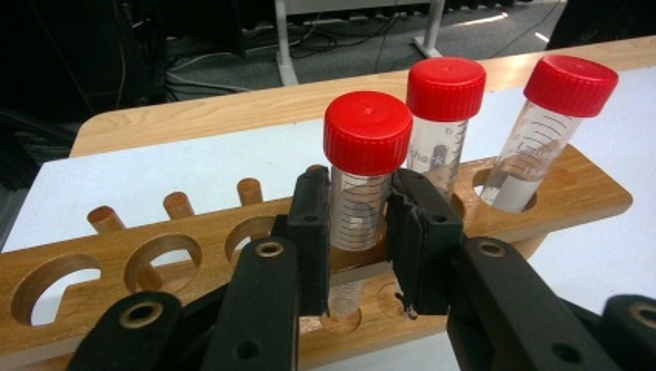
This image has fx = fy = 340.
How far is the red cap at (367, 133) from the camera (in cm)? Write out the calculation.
True size ≈ 1.8 cm
Endpoints: (324, 133), (409, 133)
Size in pixels = 409 − 324 = 85 px
Distance = focal length × true size / size in pixels = 340 × 1.8 / 85 = 7.2 cm
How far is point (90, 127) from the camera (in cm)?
32.6
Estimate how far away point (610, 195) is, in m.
0.123
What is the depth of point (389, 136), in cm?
6.6
